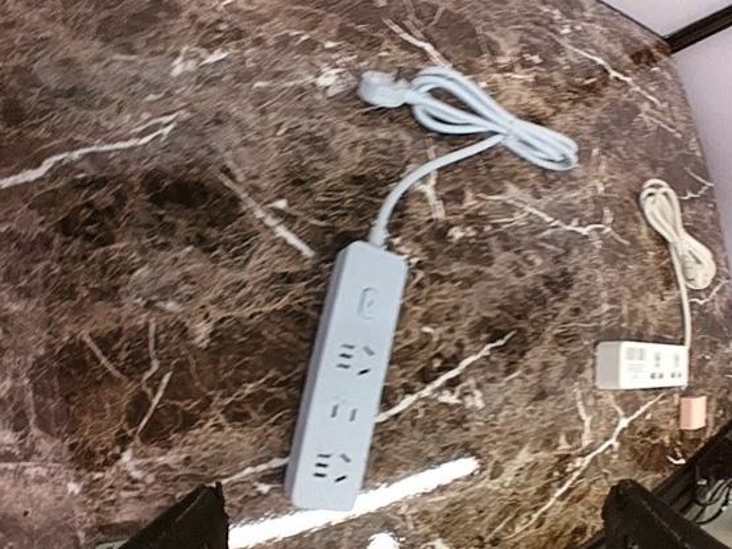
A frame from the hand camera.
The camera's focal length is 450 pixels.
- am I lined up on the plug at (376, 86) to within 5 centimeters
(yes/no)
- No
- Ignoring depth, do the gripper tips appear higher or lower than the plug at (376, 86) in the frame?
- The gripper tips are lower in the frame.
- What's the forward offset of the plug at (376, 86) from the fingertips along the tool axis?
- Only counting the approach direction, the plug at (376, 86) is forward of the fingertip plane by 28 centimeters.
